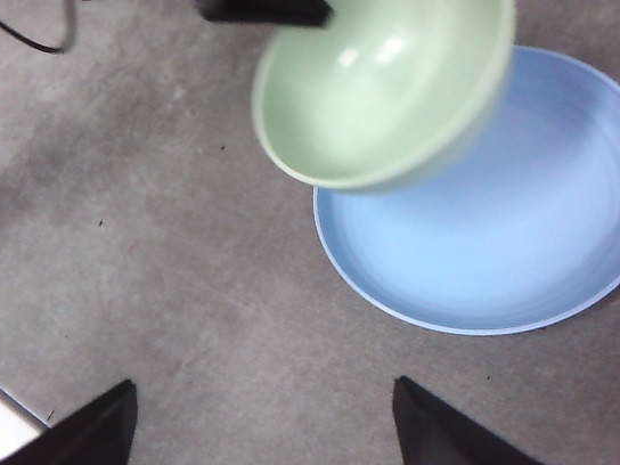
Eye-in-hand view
Q: Operator here: in the gripper camera, should I jog up or down to aim at the bowl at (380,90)?
A: up
Q: Tell me which way, left or right, the TCP should go for the bowl.
A: right
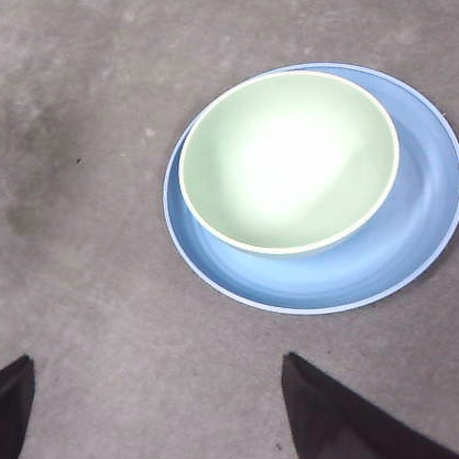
Q: Tell me which way, left or right, the TCP should go for the blue plate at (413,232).
A: right
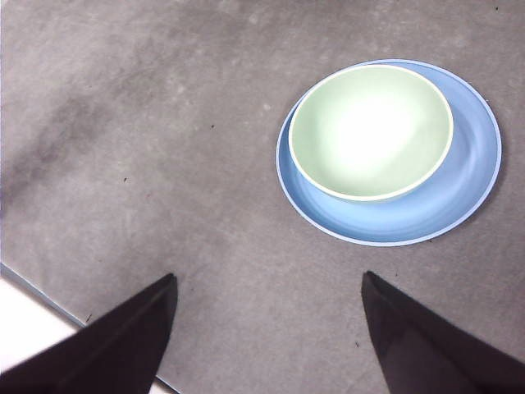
Q: Tell me which way, left or right, the TCP should go for the bowl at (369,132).
A: right
